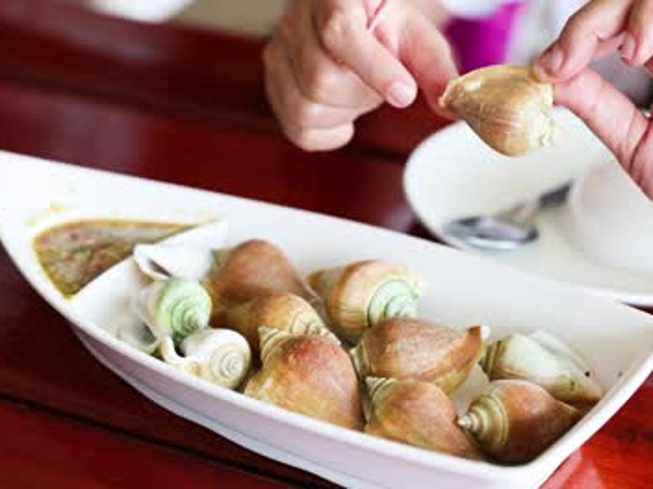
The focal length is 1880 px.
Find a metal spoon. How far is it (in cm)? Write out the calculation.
Pixel: (507, 223)
Endpoints: (451, 236), (568, 193)
Size in pixels = sqrt((568 - 451)^2 + (236 - 193)^2) = 125 px
Physical size: about 6.4 cm
Depth = focal length * physical size / size in pixels = 1880 * 6.4 / 125 = 96.3 cm
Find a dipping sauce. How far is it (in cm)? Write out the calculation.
Pixel: (93, 249)
Endpoints: (41, 263), (188, 226)
Size in pixels = sqrt((188 - 41)^2 + (263 - 226)^2) = 152 px
Physical size: about 6.9 cm
Depth = focal length * physical size / size in pixels = 1880 * 6.9 / 152 = 85.3 cm
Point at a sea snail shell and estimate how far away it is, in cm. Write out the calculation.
Pixel: (418, 352)
Endpoints: (351, 351), (481, 354)
Size in pixels = sqrt((481 - 351)^2 + (354 - 351)^2) = 130 px
Physical size: about 5.3 cm
Depth = focal length * physical size / size in pixels = 1880 * 5.3 / 130 = 76.6 cm
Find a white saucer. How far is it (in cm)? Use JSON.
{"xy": [553, 254], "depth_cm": 96.3}
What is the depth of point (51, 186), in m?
0.89
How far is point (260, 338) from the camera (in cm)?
77.8
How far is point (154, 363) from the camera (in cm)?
75.4
